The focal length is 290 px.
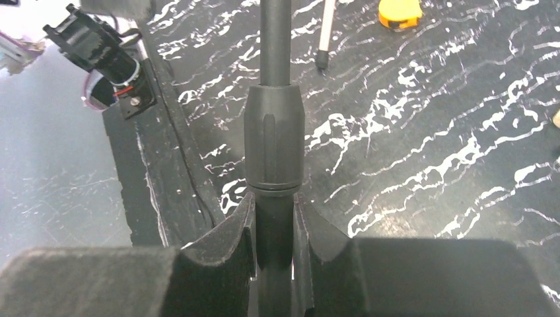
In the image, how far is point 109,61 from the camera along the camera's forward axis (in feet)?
1.631

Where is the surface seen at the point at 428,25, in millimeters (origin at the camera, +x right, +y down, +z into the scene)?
(221, -204, 425)

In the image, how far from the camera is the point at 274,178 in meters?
0.111

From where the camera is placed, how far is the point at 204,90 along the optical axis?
50.2 cm

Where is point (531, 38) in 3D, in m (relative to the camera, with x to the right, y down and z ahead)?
(0.331, -0.162, 0.374)

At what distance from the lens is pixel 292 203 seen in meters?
0.119

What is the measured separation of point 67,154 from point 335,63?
521mm

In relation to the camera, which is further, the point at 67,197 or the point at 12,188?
the point at 12,188

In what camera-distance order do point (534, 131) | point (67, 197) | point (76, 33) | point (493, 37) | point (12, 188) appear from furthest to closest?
point (12, 188), point (67, 197), point (76, 33), point (493, 37), point (534, 131)

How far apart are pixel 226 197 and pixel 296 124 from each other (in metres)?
0.322

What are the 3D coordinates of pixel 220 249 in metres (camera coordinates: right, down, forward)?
(-0.016, 0.023, 0.075)

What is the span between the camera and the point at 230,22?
549mm

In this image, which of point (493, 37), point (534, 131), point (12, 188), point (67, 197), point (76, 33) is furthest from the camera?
point (12, 188)

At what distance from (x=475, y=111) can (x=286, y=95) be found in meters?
0.356

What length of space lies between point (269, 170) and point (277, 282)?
0.170ft

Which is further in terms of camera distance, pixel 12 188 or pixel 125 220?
pixel 12 188

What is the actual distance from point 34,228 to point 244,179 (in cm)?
39.6

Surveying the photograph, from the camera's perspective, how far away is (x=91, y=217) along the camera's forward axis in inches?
18.39

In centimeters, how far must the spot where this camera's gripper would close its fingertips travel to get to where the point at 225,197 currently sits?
27.7

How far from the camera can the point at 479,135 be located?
34.8 centimetres

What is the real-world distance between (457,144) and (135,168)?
0.480 metres

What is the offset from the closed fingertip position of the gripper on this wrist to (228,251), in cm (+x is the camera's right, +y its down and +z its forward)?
(-1.1, 0.4, -7.7)

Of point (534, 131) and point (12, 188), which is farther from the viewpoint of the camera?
point (12, 188)

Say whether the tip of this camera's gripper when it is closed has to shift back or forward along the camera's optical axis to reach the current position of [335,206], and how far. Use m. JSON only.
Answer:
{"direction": "forward", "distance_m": 0.216}

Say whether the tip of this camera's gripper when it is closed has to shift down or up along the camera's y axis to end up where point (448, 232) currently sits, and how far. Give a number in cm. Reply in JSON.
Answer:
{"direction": "down", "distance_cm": 6.1}

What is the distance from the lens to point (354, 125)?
39.9 centimetres

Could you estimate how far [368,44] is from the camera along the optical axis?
442 millimetres
